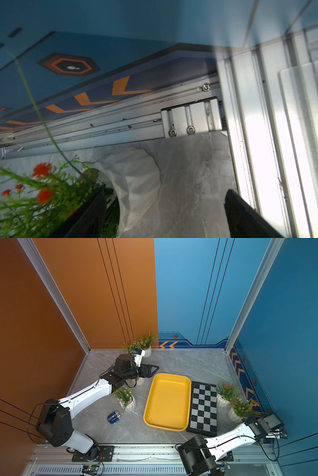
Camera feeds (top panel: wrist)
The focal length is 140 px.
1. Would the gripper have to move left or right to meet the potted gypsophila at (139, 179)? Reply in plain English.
The answer is left.
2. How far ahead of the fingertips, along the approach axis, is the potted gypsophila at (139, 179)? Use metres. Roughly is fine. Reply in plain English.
I'd say 0.06 m.
